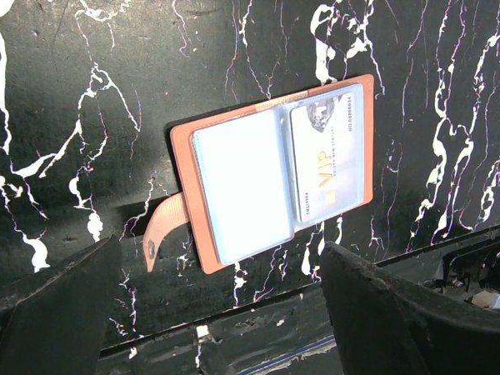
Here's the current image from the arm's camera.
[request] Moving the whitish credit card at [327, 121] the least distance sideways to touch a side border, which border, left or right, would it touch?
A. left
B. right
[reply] B
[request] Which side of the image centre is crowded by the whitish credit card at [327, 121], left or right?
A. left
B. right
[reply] B
